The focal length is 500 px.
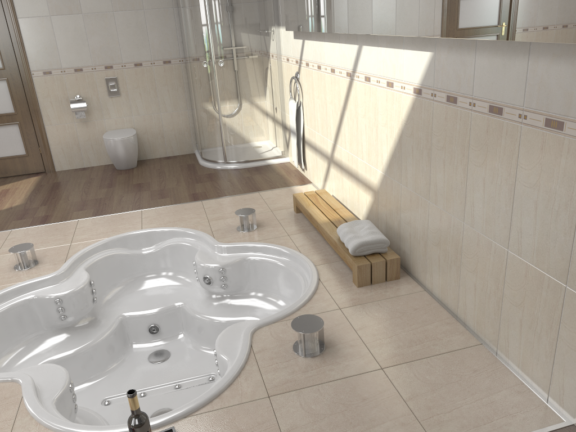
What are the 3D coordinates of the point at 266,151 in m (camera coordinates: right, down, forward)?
(-0.22, -0.66, 5.14)

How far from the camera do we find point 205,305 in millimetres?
3446

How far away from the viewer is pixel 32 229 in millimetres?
3927

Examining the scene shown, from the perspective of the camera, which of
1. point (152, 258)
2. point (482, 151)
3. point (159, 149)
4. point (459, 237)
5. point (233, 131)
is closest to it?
point (482, 151)

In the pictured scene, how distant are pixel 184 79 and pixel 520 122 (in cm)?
437

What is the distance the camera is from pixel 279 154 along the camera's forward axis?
519cm

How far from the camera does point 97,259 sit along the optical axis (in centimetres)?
347

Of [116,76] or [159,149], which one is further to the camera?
[159,149]

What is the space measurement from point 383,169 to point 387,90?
1.56 ft

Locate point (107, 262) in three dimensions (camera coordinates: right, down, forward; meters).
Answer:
(-1.28, 0.33, 3.55)

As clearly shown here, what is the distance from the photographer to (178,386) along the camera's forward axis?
3.07 metres

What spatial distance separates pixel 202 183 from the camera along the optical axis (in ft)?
15.6

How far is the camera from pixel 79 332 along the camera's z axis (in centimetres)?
321

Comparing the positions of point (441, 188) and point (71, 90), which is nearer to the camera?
point (441, 188)

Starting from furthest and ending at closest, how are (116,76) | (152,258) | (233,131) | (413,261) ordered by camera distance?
(116,76) → (233,131) → (152,258) → (413,261)

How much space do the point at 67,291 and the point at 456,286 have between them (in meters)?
2.27

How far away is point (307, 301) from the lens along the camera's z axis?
105 inches

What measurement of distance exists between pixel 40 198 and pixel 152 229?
1.62 meters

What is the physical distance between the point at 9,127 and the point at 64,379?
3.90 m

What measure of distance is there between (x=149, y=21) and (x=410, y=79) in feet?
12.0

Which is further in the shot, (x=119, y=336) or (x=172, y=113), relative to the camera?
(x=172, y=113)

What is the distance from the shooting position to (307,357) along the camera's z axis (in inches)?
88.2

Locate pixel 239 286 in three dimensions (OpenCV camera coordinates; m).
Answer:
(-0.33, 0.47, 3.37)
